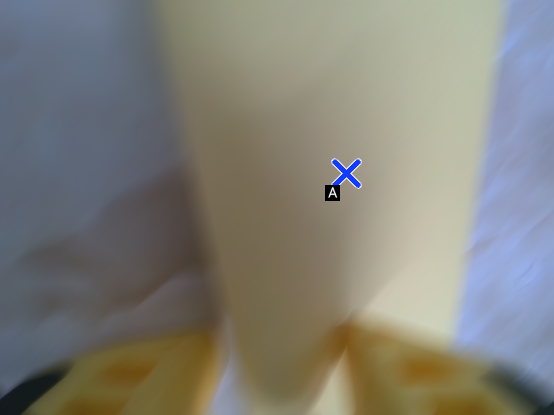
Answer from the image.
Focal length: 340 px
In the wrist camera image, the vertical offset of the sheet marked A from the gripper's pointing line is 43 mm up.
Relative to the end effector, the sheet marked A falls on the right.
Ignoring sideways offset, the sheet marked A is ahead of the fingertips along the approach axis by 11 mm.
